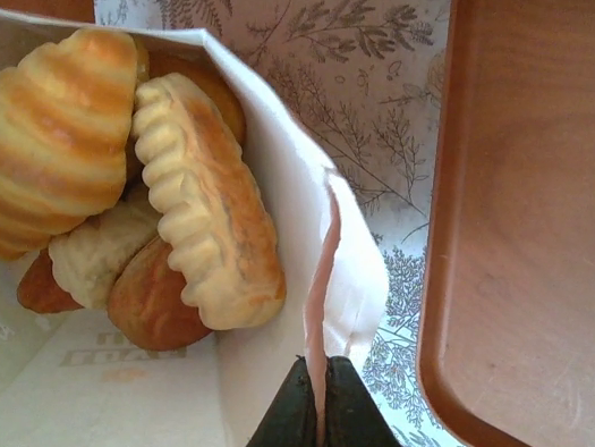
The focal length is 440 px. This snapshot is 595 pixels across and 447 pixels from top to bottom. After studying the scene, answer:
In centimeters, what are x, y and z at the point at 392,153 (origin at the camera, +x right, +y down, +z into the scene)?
(5.2, -3.8, 24.0)

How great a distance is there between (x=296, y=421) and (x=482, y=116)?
17.5 cm

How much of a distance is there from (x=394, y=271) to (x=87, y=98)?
0.17 meters

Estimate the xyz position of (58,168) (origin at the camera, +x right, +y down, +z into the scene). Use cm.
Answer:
(-8.6, -2.0, 16.2)

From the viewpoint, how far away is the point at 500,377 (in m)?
0.21

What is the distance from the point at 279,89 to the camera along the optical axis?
30.2 cm

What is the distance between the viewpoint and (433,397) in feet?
0.75

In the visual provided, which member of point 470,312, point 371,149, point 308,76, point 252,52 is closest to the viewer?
point 470,312

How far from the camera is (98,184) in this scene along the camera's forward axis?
170 mm

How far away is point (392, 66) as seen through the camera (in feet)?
0.76

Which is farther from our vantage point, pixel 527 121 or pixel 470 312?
pixel 470 312

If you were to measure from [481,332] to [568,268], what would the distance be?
0.175 feet

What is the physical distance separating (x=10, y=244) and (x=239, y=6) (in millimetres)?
226

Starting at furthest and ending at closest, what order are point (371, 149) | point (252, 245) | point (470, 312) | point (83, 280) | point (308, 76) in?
point (308, 76)
point (371, 149)
point (470, 312)
point (83, 280)
point (252, 245)

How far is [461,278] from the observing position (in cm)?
21.7

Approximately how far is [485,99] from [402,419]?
0.19m

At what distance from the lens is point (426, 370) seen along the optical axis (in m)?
0.23

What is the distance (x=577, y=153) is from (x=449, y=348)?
0.11m

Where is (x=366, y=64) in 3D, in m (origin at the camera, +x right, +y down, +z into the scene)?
(0.039, -0.088, 0.245)

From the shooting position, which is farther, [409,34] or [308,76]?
[308,76]

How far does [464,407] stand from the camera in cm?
22.4

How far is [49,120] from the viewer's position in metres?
0.16
